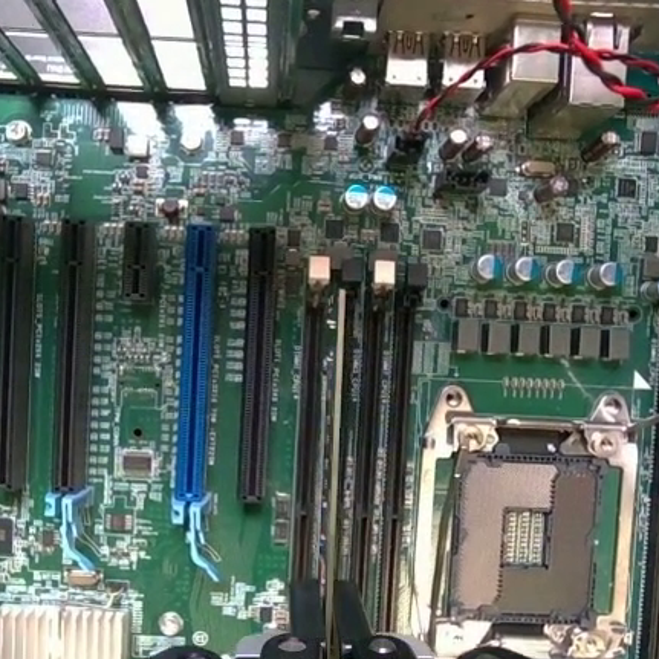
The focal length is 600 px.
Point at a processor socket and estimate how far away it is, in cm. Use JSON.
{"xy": [531, 529], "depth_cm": 20.8}
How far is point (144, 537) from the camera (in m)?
0.206
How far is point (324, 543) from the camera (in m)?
0.205
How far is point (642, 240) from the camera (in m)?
0.207
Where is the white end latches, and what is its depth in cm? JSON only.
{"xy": [321, 271], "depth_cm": 18.6}
